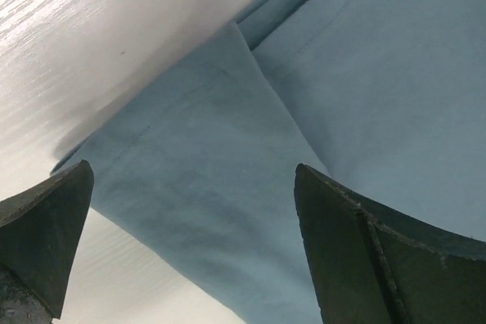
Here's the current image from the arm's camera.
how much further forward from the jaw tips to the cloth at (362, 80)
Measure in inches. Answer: 2.6 in
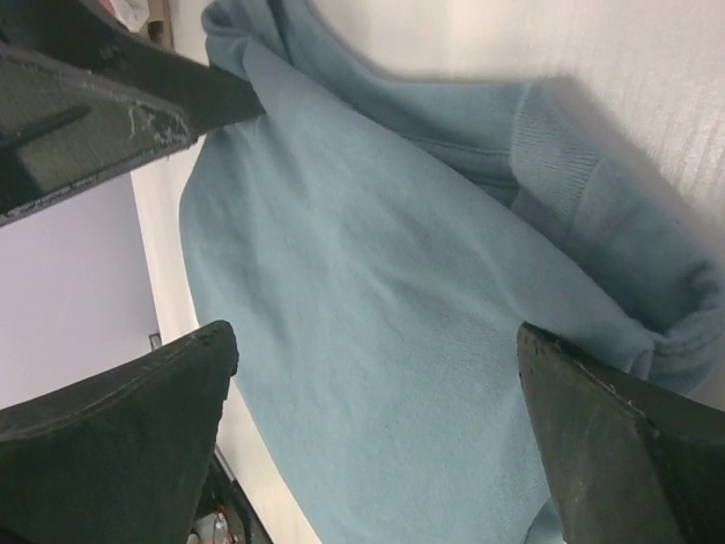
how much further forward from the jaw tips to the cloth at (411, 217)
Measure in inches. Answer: 1.6 in
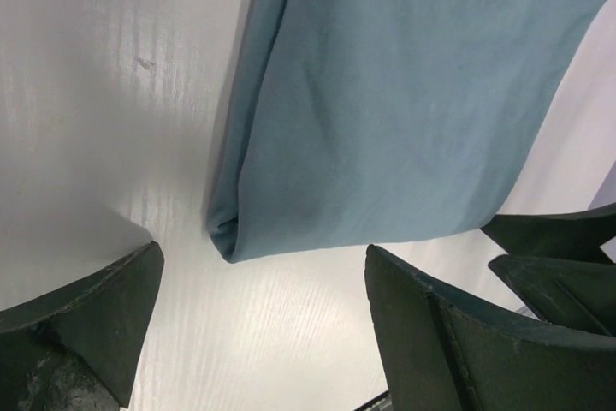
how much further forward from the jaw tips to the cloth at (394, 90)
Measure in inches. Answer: 3.1 in
